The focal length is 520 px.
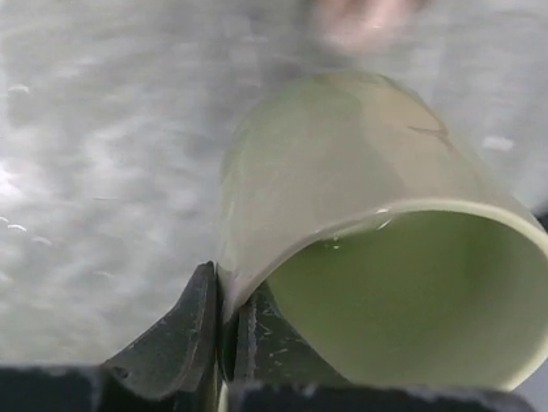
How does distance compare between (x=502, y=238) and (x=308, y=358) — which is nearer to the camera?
(x=308, y=358)

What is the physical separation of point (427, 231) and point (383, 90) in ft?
0.180

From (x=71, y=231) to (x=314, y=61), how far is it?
7.11 inches

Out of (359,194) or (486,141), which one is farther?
(486,141)

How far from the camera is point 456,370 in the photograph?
153mm

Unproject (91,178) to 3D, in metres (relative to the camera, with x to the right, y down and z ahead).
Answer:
(-0.108, -0.016, 0.300)

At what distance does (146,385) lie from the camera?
0.220 feet

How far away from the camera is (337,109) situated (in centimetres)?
14.7

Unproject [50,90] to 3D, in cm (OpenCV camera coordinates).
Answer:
(-12.1, -6.3, 27.5)

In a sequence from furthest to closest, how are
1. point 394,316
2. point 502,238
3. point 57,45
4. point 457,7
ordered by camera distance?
point 457,7 → point 57,45 → point 394,316 → point 502,238

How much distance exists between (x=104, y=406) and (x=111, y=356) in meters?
0.340

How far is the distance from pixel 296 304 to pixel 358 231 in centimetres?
4.4

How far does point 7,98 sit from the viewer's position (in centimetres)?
27.0

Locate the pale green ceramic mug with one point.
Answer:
(392, 225)

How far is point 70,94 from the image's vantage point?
279mm

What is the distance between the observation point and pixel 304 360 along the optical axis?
8.2cm

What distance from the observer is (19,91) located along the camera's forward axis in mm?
270

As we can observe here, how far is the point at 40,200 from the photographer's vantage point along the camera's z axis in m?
0.295
